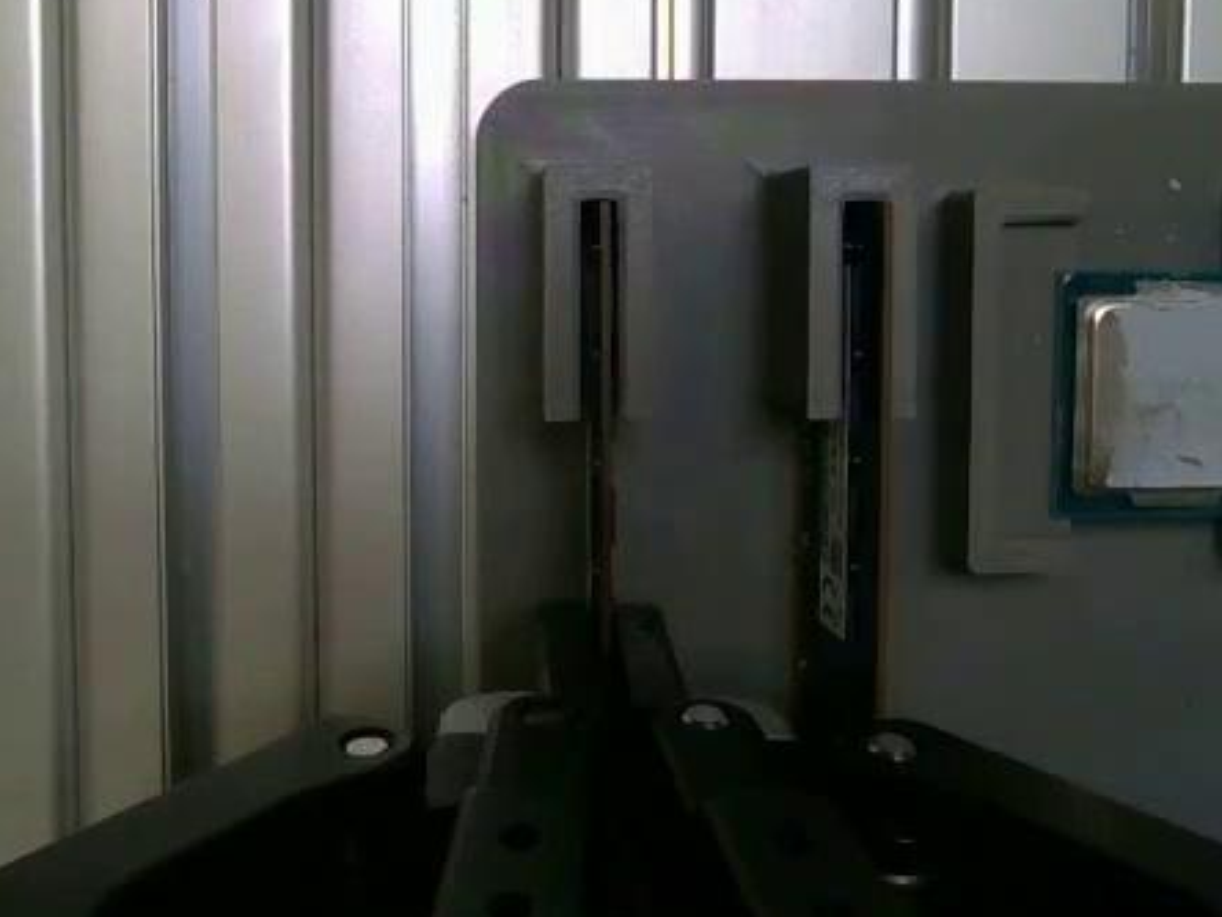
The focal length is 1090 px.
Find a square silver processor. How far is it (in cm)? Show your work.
Pixel: (1176, 359)
Opposite edges: (1176, 499), (1182, 282)
Size in pixels = sqrt((1182 - 1176)^2 + (499 - 282)^2) = 217 px
Real size: about 3.3 cm
Distance from the camera = focal length * real size / size in pixels = 1090 * 3.3 / 217 = 16.6 cm
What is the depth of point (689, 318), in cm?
16.8
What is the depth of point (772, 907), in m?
0.077
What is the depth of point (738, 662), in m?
0.171
